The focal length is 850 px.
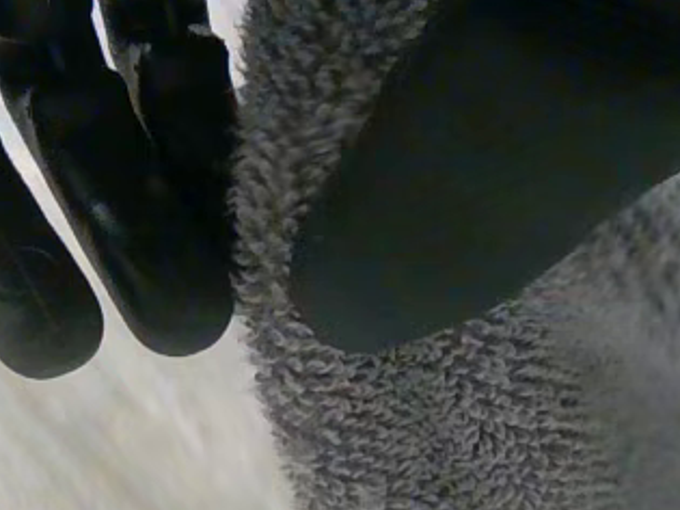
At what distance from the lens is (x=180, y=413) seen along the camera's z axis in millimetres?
706

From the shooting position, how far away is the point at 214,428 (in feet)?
2.335

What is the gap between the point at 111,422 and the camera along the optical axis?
68.0 cm

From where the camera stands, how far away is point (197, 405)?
71.5 cm

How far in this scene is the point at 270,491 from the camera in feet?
2.315

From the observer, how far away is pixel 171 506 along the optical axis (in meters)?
0.668
